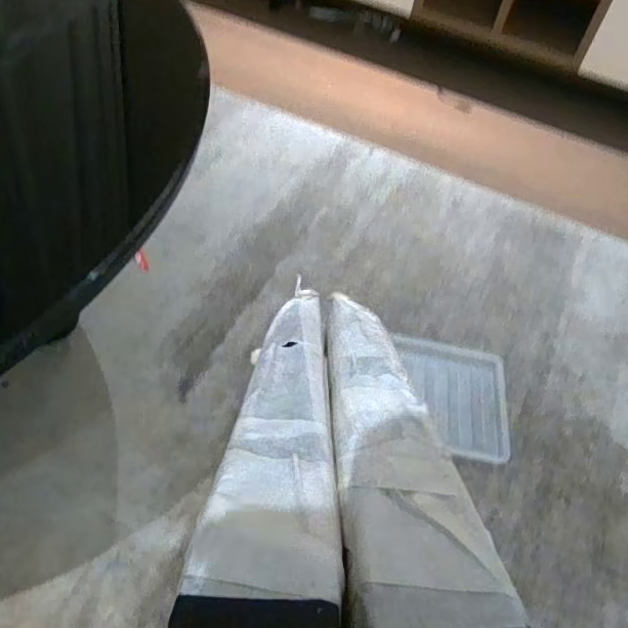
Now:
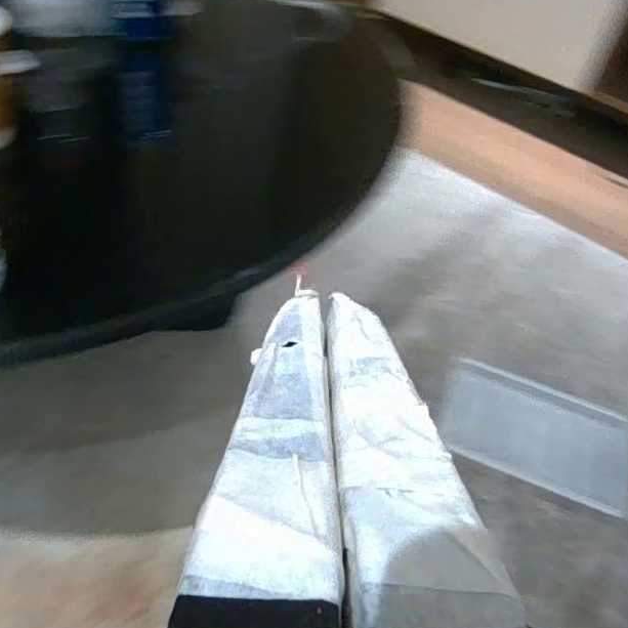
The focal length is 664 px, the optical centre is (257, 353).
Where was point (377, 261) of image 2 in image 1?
[225, 232]
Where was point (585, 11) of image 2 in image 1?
out of view
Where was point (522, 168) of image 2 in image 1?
[364, 102]
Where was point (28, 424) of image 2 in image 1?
out of view
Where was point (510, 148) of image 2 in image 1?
[349, 81]
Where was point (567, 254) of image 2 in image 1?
[418, 190]
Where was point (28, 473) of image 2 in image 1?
out of view
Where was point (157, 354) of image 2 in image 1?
out of view
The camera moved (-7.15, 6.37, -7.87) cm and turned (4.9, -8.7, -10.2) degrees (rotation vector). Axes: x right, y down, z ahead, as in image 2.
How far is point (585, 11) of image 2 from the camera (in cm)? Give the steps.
In image 1: out of view, so can't triangulate
Depth by eye ~ 145.5 cm
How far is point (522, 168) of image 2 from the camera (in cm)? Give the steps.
In image 1: (364, 102)
Lens distortion: small
Corrected for the turn = (364, 102) rotated by (-4.9, 8.7, 10.2) degrees = (505, 188)
Disparity in y = 188 - 168 = 20 px
Pixels from centre = 188 - 353 = -165 px
Depth = (focal length * move down - pixels from centre * move ahead) / disparity = (664 * 6.37 - (-165) * (-7.87)) / 20 = (4229.68 - 1298.55) / 20 = 2931.13 / 20 = 146.6 cm
